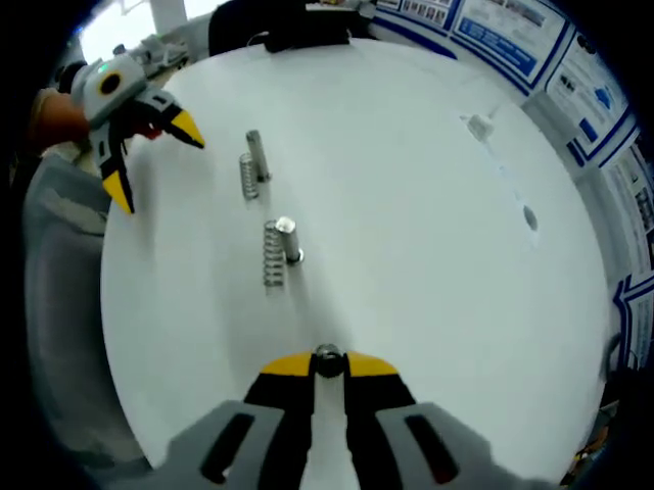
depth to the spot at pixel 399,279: 17.4 cm
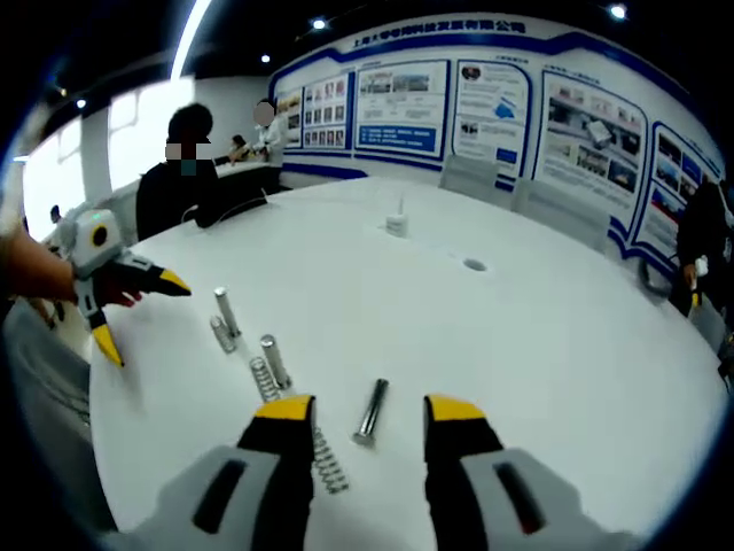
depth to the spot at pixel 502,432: 15.3 cm
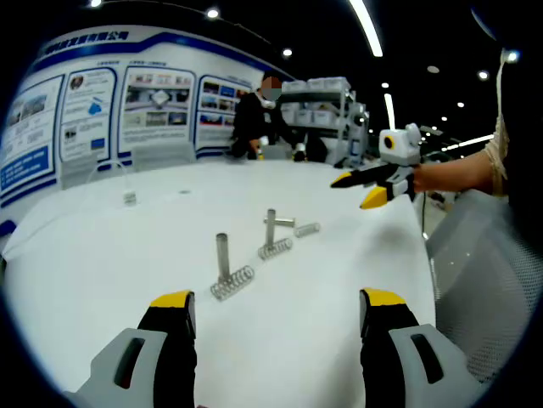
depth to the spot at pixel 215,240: 26.3 cm
